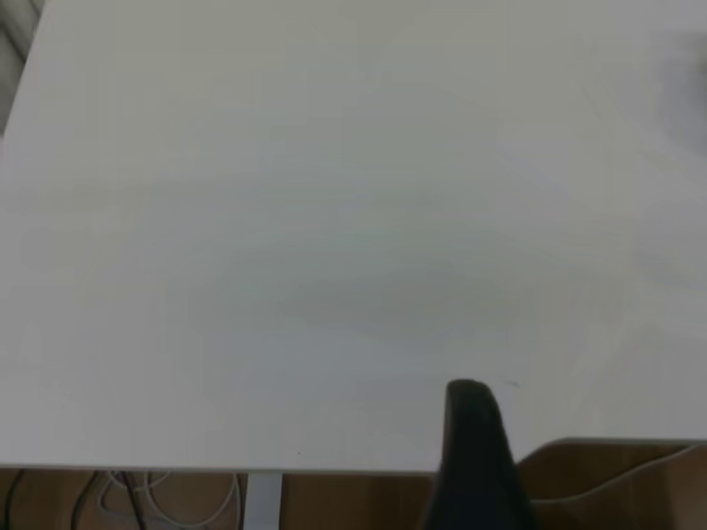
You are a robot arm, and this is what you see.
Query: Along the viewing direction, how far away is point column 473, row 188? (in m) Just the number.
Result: 0.537
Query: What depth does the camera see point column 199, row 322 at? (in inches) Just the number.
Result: 19.4
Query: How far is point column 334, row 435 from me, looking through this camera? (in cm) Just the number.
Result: 45.6
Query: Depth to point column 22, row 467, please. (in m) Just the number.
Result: 0.454
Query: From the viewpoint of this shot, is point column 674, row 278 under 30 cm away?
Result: no
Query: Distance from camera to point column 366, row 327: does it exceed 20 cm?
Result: yes
